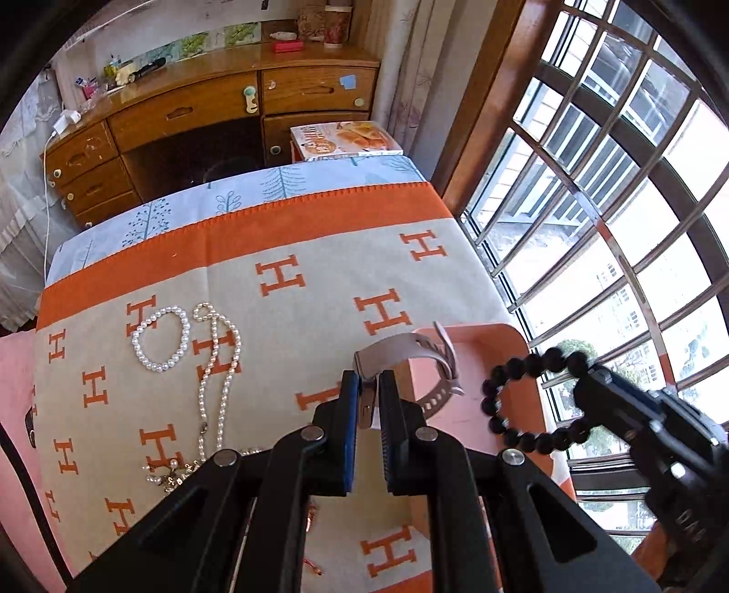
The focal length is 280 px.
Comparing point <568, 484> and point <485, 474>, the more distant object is point <568, 484>.
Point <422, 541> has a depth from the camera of 18.6cm.
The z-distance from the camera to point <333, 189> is 36.0cm.
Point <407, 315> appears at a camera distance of 28.7cm.
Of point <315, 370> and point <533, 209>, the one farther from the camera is point <533, 209>.
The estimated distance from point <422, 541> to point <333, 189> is 42.4cm.
